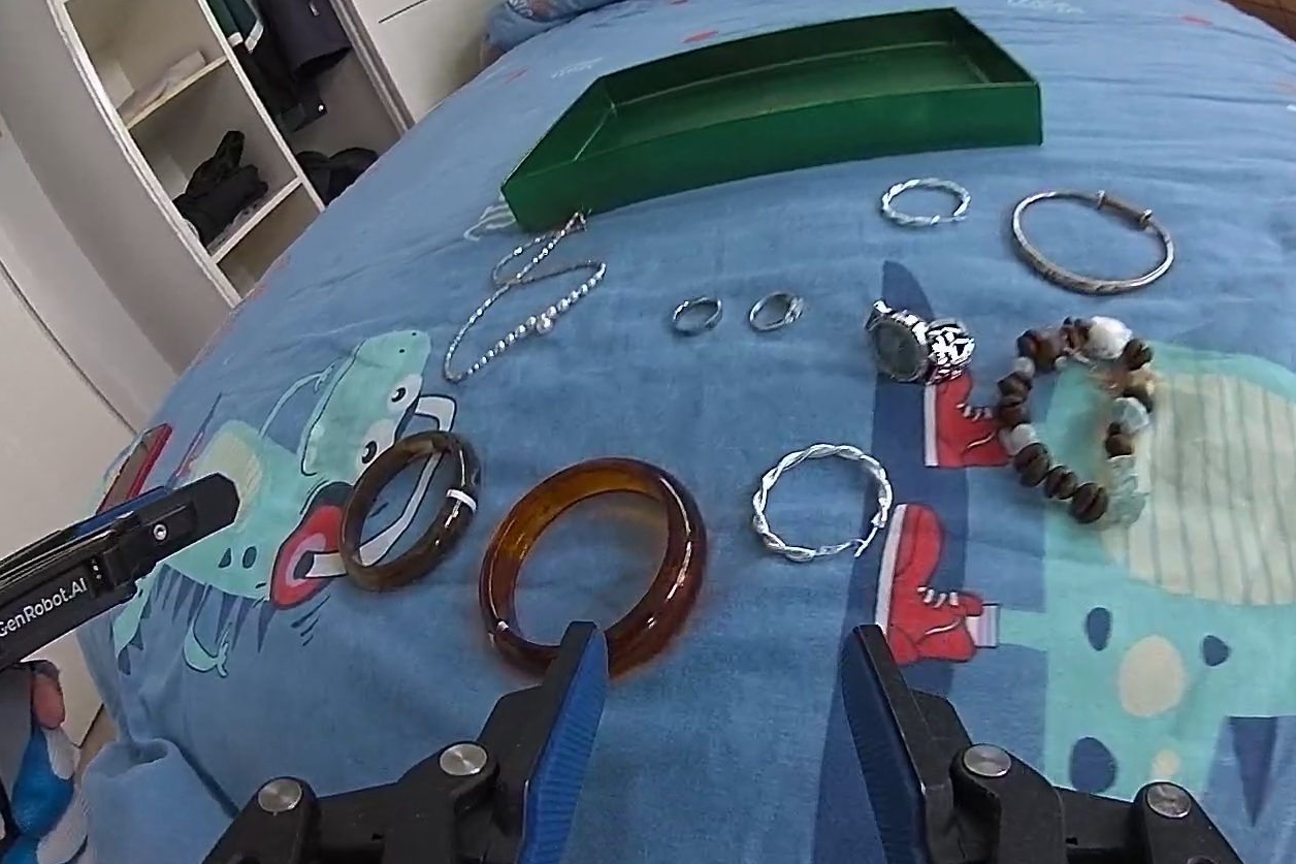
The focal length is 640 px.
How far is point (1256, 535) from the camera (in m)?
0.13
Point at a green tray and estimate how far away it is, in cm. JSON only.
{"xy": [809, 87], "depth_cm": 38.8}
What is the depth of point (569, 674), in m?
0.10
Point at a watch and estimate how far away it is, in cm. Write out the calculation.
Position in the image: (912, 347)
Opposite edges: (867, 335), (969, 360)
Size in the image = √((969 − 867)² + (360 − 335)²) = 105 px
True size ≈ 3.4 cm
Depth = focal length × true size / size in the image = 640 × 3.4 / 105 = 20.7 cm
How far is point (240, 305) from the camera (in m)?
0.62
